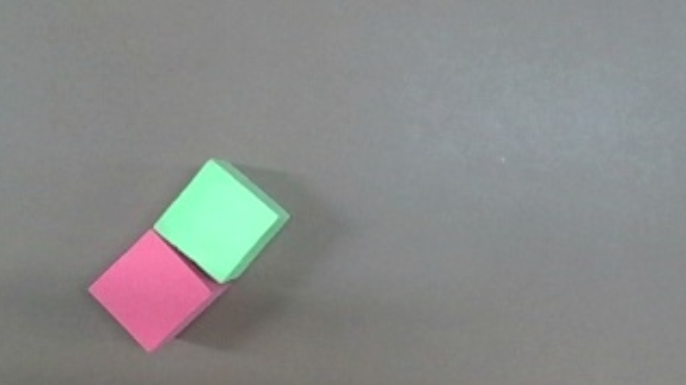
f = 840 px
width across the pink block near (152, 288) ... 6.2 cm.
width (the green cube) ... 6.3 cm.
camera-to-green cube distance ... 54.5 cm.
